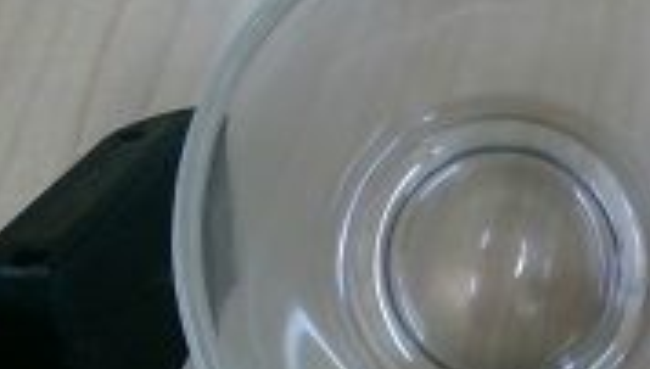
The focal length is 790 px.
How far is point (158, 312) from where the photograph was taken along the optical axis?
0.283ft

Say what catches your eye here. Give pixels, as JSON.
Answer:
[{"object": "clear round glass", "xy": [524, 242]}]

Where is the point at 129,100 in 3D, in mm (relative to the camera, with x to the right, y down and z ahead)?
(-45, -20, 192)

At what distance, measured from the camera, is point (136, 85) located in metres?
0.192

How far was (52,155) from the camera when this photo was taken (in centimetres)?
19.3

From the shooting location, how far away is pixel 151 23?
19.4 centimetres

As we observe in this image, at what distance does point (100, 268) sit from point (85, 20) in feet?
0.444

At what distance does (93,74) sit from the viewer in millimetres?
195

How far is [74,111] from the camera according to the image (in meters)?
0.194

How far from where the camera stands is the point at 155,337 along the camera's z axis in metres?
0.086

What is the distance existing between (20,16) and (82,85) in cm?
2.5

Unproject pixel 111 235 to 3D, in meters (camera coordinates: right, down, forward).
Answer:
(-0.020, 0.005, 0.078)

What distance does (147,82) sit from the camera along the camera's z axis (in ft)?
0.630
